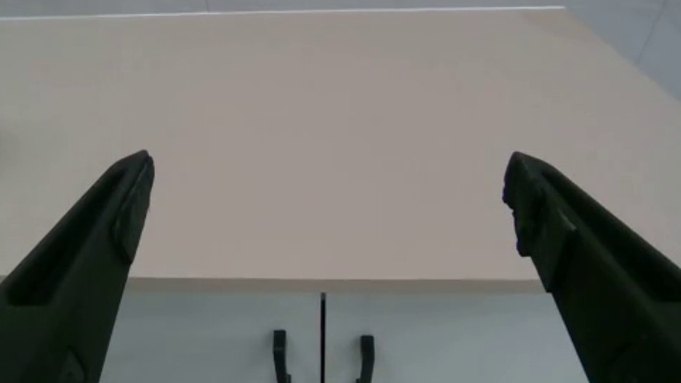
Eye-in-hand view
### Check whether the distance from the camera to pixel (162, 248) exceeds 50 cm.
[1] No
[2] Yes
[1]

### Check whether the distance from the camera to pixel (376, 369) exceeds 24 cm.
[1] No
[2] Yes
[2]

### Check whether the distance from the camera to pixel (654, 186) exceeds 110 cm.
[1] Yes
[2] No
[2]

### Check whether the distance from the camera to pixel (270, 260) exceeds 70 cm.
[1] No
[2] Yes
[1]

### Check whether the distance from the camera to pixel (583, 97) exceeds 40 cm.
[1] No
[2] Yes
[2]

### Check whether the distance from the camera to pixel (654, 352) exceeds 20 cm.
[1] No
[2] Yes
[1]

